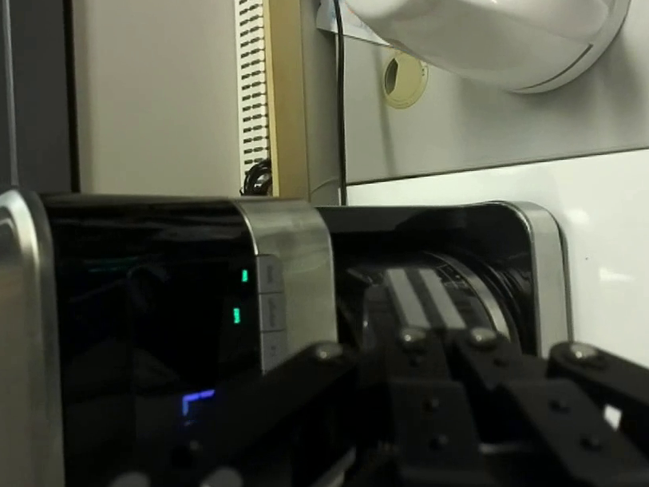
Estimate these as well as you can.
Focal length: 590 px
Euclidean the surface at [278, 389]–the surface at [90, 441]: 12.9 cm.
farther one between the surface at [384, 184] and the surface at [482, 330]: The surface at [384, 184].
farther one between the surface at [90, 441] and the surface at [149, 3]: The surface at [149, 3].
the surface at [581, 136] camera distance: 56.7 cm.
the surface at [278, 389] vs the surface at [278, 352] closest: The surface at [278, 389].
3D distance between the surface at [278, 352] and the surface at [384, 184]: 35.1 cm.
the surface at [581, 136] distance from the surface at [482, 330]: 49.6 cm.
